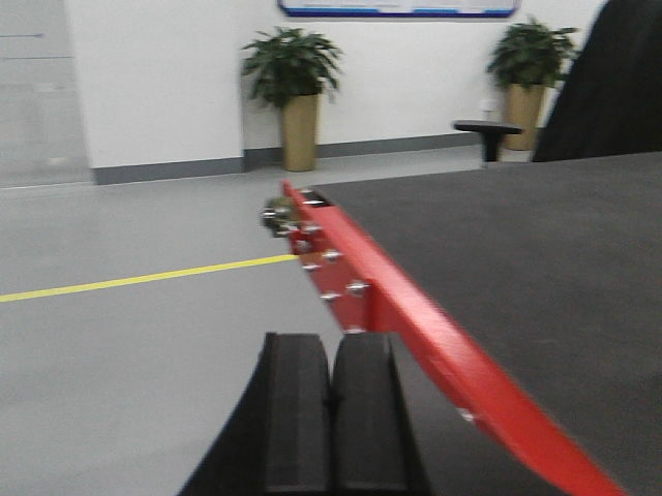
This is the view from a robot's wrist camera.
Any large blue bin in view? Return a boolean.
false
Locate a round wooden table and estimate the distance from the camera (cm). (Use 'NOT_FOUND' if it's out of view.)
NOT_FOUND
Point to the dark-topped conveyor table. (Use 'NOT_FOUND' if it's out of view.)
(517, 249)
